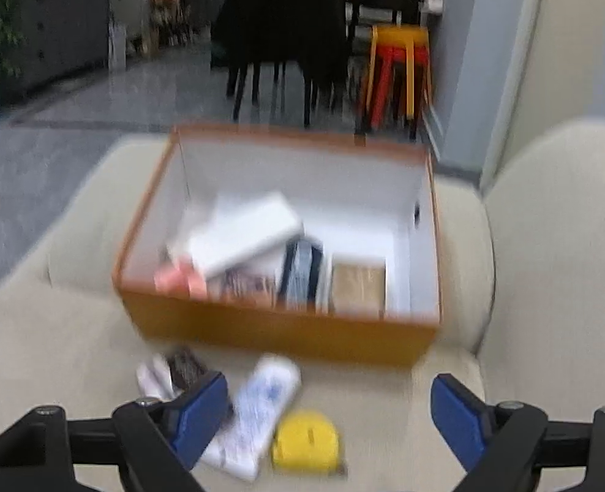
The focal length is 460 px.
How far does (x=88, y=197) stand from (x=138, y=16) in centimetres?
444.5

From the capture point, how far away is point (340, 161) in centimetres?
51.4

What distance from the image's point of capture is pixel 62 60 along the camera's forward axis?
9.097 feet

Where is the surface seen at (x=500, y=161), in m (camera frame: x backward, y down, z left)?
(-1.927, -0.392, -0.888)

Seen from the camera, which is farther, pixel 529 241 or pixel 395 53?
pixel 395 53

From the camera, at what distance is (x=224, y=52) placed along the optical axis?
212.4 centimetres

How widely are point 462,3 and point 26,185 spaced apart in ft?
6.68

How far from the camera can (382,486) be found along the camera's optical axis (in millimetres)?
349

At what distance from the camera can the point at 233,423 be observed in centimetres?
36.9

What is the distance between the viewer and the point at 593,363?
0.31 metres

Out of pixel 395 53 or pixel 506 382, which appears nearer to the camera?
pixel 506 382

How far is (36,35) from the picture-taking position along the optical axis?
241.3 centimetres

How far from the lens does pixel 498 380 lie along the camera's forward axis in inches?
17.41

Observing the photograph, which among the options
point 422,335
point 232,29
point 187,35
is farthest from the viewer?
point 187,35

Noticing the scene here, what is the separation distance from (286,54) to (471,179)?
106.1 cm

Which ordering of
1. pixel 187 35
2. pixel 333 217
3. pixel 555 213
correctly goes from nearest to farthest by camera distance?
pixel 555 213, pixel 333 217, pixel 187 35

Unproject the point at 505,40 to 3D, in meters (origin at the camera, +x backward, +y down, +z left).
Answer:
(-1.649, -0.871, -0.824)

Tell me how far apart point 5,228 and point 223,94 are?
1.78 m

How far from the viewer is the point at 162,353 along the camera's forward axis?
1.498 ft

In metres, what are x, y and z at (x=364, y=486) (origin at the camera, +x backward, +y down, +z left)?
(-0.347, 0.201, -0.050)

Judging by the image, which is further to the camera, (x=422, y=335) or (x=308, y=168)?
(x=308, y=168)

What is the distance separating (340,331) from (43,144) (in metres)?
2.10

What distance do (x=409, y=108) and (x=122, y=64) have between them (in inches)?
100.71
